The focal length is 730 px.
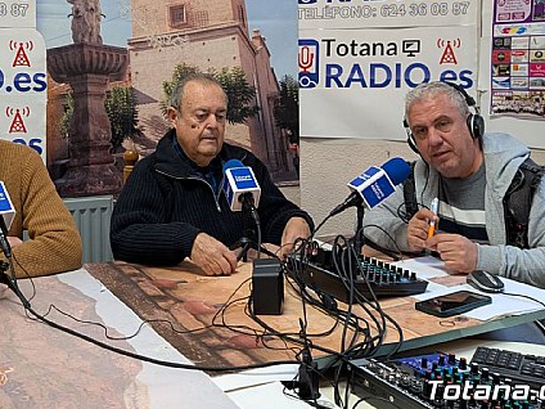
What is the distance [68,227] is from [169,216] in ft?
1.38

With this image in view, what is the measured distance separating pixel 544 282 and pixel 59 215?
1375mm

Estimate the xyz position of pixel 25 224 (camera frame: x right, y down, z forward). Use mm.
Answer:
(-758, 61, 2203)

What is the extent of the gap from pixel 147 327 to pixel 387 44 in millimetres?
2029

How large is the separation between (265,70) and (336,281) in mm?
1795

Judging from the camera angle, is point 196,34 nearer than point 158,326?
No

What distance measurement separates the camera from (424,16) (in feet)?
10.1

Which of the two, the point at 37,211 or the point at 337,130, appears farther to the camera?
the point at 337,130

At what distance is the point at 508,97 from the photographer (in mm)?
2897

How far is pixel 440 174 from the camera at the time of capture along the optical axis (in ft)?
7.86

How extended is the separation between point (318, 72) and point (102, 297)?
1861 mm

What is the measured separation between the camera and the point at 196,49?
326 cm

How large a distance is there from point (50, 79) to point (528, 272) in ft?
6.56

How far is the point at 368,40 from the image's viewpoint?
3.22 m

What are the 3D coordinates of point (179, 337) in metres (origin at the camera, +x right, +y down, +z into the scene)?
(-0.19, 0.27, 1.50)

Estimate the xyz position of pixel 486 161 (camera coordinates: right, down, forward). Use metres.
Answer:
(0.64, -0.13, 2.26)

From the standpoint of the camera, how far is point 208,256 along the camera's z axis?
200 centimetres

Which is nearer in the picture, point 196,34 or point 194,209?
point 194,209

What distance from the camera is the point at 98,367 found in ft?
4.35

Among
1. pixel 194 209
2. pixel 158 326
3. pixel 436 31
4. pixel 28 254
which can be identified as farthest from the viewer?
pixel 436 31

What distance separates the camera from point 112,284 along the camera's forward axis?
189 centimetres

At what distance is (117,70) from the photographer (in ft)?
10.3

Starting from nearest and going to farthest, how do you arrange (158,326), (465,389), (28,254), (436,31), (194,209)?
(465,389)
(158,326)
(28,254)
(194,209)
(436,31)
